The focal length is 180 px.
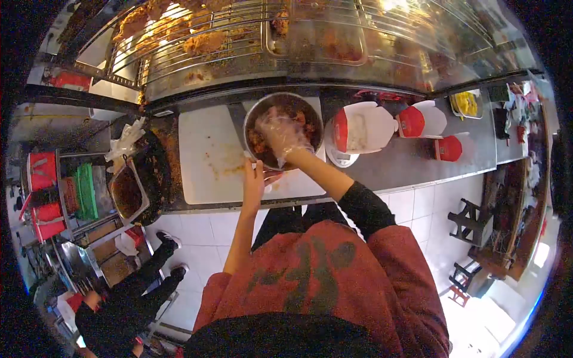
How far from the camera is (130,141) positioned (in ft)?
1.418

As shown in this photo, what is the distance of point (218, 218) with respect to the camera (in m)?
1.442

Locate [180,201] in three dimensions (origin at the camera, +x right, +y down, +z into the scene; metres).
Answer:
(-0.344, 0.080, 0.520)

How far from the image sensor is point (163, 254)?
131.3 cm

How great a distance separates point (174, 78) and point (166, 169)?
27.9 cm

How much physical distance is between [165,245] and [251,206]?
151.8 centimetres

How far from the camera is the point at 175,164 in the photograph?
19.84 inches

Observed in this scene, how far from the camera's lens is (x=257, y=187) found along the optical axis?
40.0 cm

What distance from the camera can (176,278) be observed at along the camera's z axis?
1.337 metres

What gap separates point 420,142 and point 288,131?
1.617 ft

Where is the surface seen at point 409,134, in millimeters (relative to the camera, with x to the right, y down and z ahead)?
(375, -129, 456)

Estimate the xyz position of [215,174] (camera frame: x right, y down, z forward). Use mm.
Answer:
(-211, -6, 516)

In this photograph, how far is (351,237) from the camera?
10.42 inches

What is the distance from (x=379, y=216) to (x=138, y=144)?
0.683 meters

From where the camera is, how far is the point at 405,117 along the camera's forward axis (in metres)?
0.443

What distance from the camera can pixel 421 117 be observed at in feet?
1.293

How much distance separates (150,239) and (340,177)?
1.757 metres
